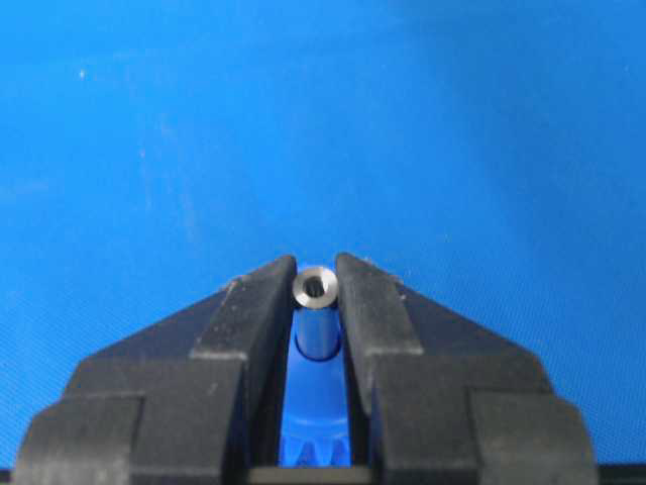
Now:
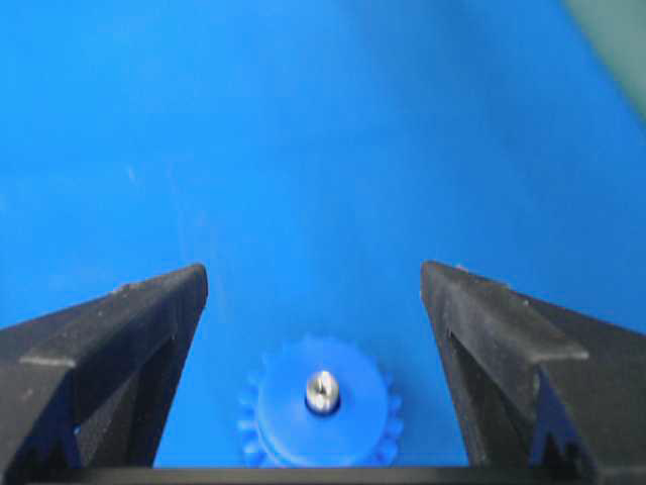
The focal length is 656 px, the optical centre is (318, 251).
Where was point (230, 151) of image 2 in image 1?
[194, 51]
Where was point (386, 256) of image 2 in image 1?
[381, 172]
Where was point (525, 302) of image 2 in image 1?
on the gripper
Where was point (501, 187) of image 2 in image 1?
[513, 96]
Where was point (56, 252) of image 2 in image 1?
out of view
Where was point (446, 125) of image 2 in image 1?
[448, 27]
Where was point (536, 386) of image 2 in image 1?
on the gripper
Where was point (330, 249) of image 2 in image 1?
[315, 163]
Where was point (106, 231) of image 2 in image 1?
[43, 142]
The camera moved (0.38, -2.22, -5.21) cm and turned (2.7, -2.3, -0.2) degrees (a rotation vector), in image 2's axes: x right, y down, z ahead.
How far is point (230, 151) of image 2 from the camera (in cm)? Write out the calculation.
Match in image 1: (194, 51)
Lens distortion: small
Corrected for the turn = (194, 51) rotated by (-2.7, 2.3, 0.2) degrees = (223, 85)
Shift in y = 85 − 151 = -66 px
Pixels from centre = 85 − 251 = -166 px
Depth = (focal length × move down − pixels from centre × move ahead) / shift = (656 × (-2.22) − (-166) × (-5.21)) / (-66) = (-1456.32 − 864.86) / (-66) = -2321.18 / (-66) = 35.2 cm
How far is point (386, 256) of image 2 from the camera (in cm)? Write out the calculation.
Match in image 1: (381, 172)
Lens distortion: small
Corrected for the turn = (381, 172) rotated by (-2.7, 2.3, 0.2) degrees = (408, 203)
Shift in y = 203 − 256 = -53 px
Pixels from centre = 203 − 251 = -48 px
Depth = (focal length × move down − pixels from centre × move ahead) / shift = (656 × (-2.22) − (-48) × (-5.21)) / (-53) = (-1456.32 − 250.08) / (-53) = -1706.4 / (-53) = 32.2 cm
